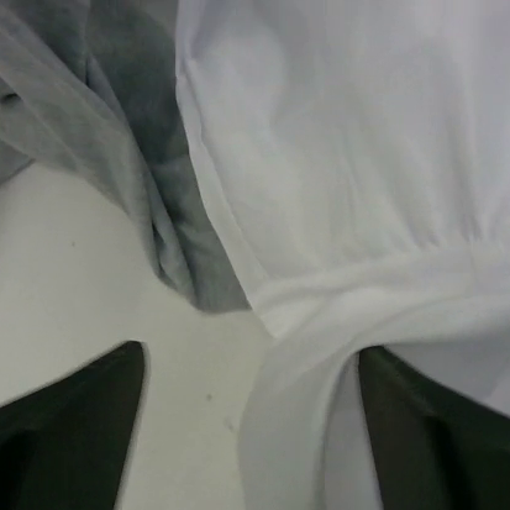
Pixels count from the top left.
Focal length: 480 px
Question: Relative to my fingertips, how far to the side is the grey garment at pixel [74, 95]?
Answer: left by 8.2 centimetres

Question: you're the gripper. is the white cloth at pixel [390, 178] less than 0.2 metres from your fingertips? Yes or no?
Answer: yes

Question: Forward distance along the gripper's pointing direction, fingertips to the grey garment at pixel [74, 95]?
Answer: 12.6 centimetres

